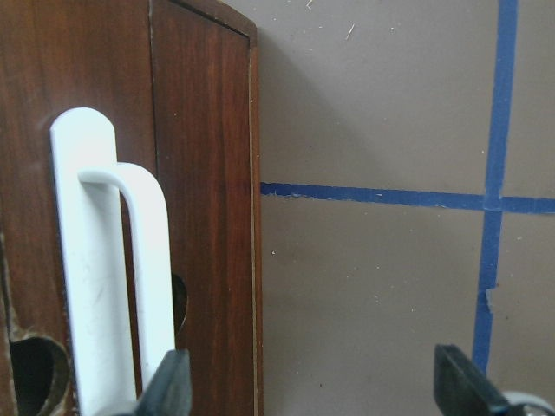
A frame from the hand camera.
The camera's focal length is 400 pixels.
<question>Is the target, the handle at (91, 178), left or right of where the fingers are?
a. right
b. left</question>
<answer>b.</answer>
